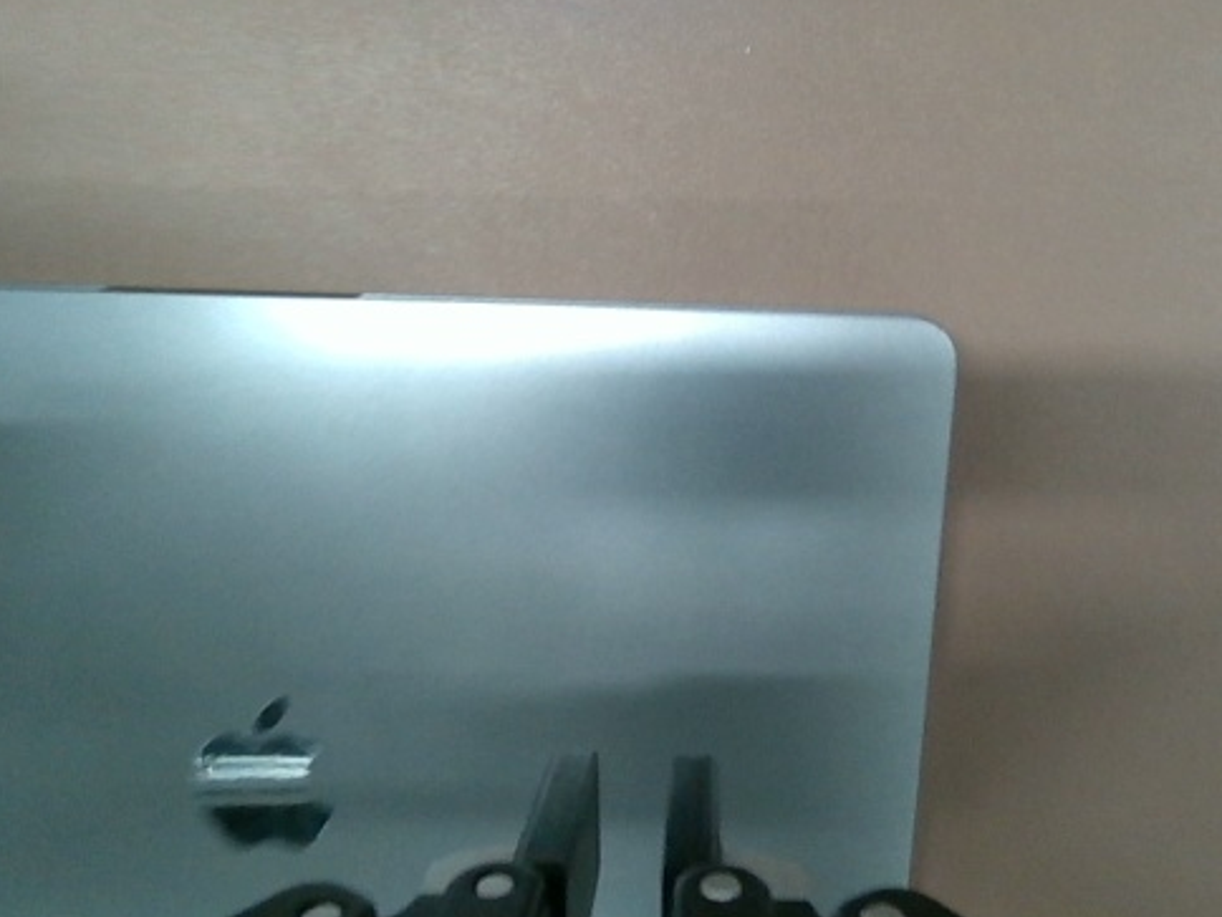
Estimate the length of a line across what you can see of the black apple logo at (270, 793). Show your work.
Physical size ≈ 3.3 cm
Opposite edges: (232, 732), (304, 847)
Apparent size = √((304 − 232)² + (847 − 732)²) = 136 px
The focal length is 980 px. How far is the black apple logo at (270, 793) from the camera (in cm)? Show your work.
Depth = focal length × physical size ÷ apparent size = 980 × 3.3 ÷ 136 = 23.8 cm
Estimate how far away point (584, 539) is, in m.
0.216
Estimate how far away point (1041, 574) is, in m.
0.227
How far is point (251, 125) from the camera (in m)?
0.207
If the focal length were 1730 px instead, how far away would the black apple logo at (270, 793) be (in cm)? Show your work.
Depth = focal length × physical size ÷ apparent size = 1730 × 3.3 ÷ 136 = 42.0 cm
